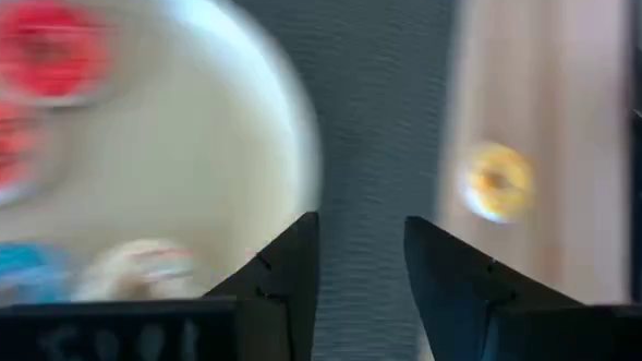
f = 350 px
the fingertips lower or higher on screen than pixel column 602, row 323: Higher.
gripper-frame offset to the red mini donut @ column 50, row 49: Left by 15.2 cm, up by 5.2 cm and forward by 8.6 cm.
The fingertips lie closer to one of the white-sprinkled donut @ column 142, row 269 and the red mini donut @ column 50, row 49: the white-sprinkled donut.
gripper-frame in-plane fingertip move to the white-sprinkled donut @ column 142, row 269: Left by 10.8 cm and down by 5.3 cm.
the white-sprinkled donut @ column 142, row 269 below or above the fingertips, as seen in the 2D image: Below.
